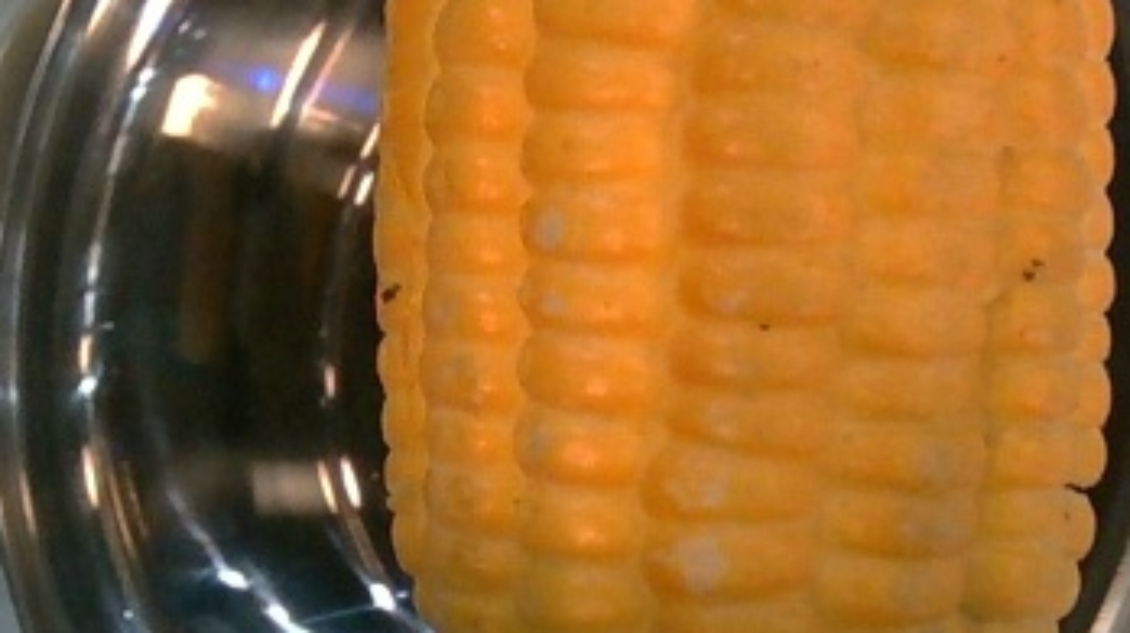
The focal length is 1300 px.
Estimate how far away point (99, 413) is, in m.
0.285
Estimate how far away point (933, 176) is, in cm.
6.8
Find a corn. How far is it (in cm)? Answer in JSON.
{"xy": [751, 303], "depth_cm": 6.7}
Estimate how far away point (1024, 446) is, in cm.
7.1
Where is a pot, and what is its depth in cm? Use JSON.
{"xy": [92, 533], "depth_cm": 28.0}
